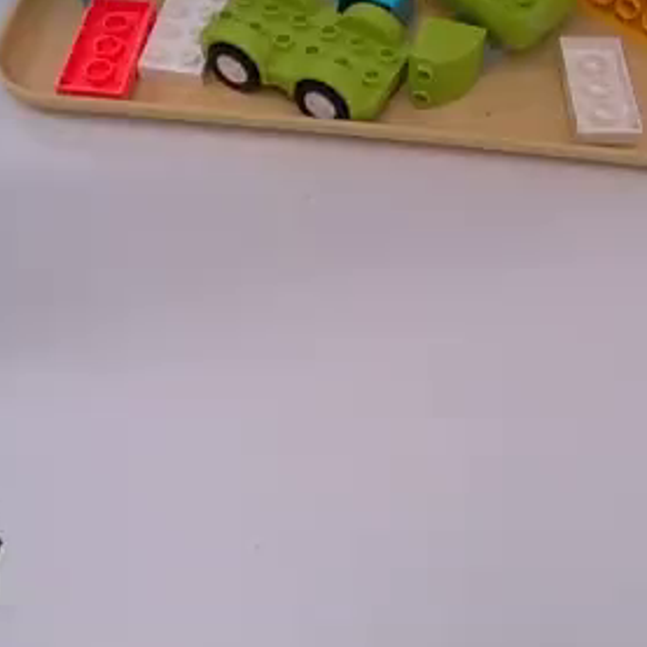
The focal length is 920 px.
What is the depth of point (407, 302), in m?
0.391
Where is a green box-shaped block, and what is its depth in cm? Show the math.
Pixel: (444, 54)
Opposite edges: (437, 107), (451, 22)
Span in the image = √((451 - 437)² + (107 - 22)²) = 86 px
Actual span ≈ 4.1 cm
Depth = focal length · actual span / span in the image = 920 · 4.1 / 86 = 43.9 cm
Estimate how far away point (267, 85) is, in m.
0.440
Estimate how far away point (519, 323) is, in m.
0.389
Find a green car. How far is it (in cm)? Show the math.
Pixel: (279, 36)
Opposite edges: (219, 14), (397, 79)
Span in the image = √((397 - 219)² + (79 - 14)²) = 189 px
Actual span ≈ 9.2 cm
Depth = focal length · actual span / span in the image = 920 · 9.2 / 189 = 44.8 cm
